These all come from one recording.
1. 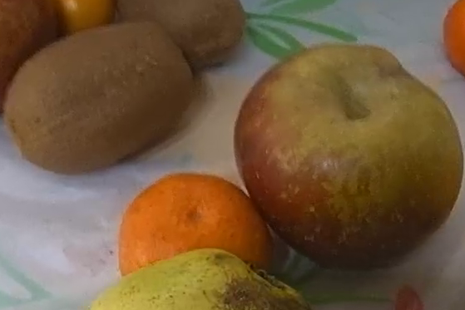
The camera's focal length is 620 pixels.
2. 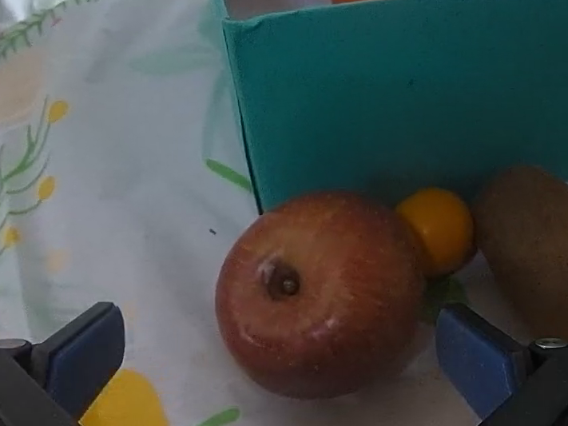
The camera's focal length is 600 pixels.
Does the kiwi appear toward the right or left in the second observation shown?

Right

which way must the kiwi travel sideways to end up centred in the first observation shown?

Right

